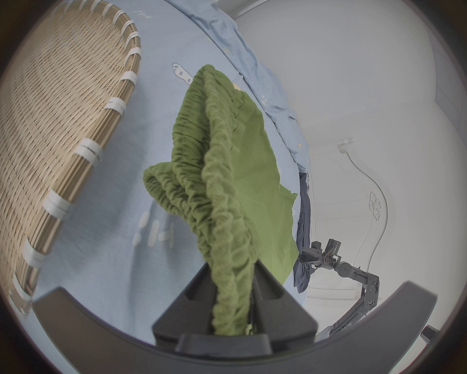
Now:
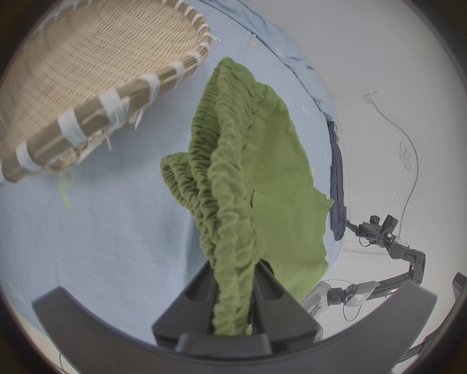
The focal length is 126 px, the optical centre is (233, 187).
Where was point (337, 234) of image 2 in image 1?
[300, 287]
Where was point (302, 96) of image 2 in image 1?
[278, 150]
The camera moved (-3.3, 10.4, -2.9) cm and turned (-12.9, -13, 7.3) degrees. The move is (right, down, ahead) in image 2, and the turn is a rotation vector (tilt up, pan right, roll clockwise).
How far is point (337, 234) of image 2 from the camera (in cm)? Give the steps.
Match in image 1: (300, 287)
Lens distortion: too large to triangulate
Depth by eye ≈ 55.1 cm
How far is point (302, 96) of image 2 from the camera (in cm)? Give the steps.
Match in image 1: (278, 150)
Lens distortion: too large to triangulate
Depth by eye ≈ 41.9 cm
